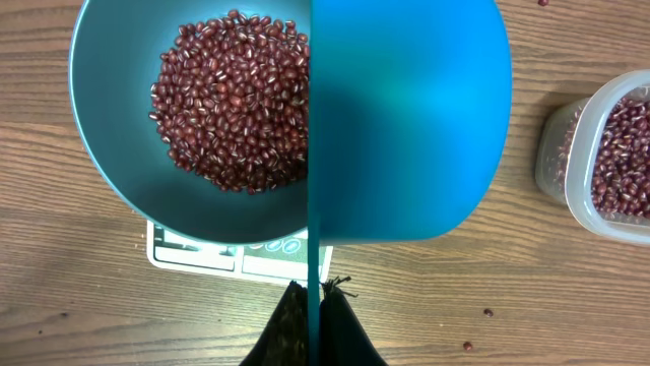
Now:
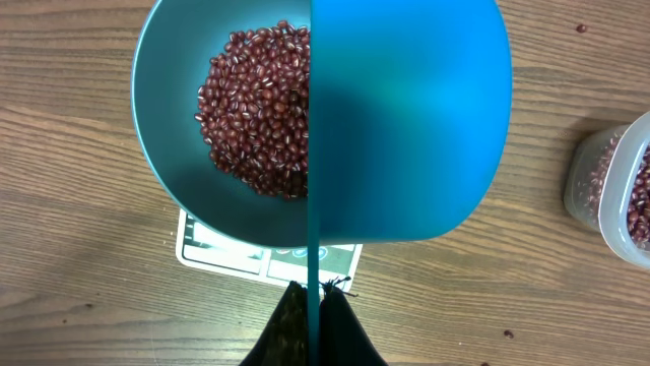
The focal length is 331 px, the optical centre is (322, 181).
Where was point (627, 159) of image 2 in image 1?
[589, 131]
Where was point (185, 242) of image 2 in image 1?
[155, 244]
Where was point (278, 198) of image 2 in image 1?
[243, 193]
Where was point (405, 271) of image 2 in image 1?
[382, 258]
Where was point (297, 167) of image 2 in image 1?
[259, 160]
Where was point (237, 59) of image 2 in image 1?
[188, 53]
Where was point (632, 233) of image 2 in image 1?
[601, 205]
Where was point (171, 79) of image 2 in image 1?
[117, 78]
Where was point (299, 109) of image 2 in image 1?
[255, 100]
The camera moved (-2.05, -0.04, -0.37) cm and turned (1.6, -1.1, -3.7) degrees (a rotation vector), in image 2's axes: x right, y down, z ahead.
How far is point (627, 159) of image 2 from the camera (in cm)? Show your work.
Same point in image 1: (589, 131)
Lens distortion: small
Without the rotation = (589, 131) rotated by (-1.6, 1.1, 3.7) degrees = (601, 157)
Shift in x = 601 - 627 = -26 px
Pixels from centre = 601 - 322 = 279 px
Depth = (focal length * move right - pixels from centre * move ahead) / shift = (331 * (-2.05) - 279 * (-0.37)) / (-26) = (-678.55 - (-103.23)) / (-26) = -575.32 / (-26) = 22.1 cm
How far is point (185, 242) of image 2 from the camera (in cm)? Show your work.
Same point in image 1: (155, 244)
Lens distortion: small
Without the rotation = (155, 244) rotated by (-1.6, 1.1, 3.7) degrees = (158, 242)
Shift in x = 158 - 185 = -27 px
Pixels from centre = 158 - 322 = -164 px
Depth = (focal length * move right - pixels from centre * move ahead) / shift = (331 * (-2.05) - (-164) * (-0.37)) / (-27) = (-678.55 - 60.68) / (-27) = -739.23 / (-27) = 27.4 cm
